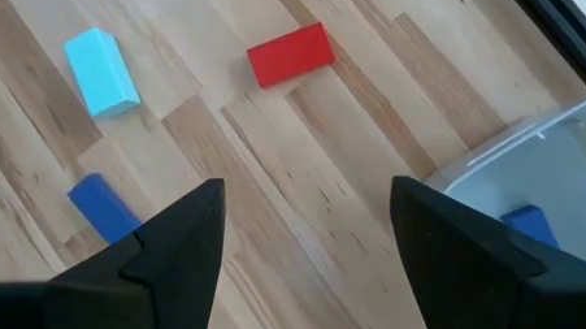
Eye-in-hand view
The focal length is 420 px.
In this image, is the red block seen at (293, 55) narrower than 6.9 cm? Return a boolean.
true
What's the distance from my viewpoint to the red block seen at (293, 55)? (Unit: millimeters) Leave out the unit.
318
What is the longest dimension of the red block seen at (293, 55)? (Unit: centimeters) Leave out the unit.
6.0
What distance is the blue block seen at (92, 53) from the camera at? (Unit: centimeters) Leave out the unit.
31.4
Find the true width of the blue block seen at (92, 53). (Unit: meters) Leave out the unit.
0.036
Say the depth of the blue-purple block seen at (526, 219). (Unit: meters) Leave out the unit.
0.300
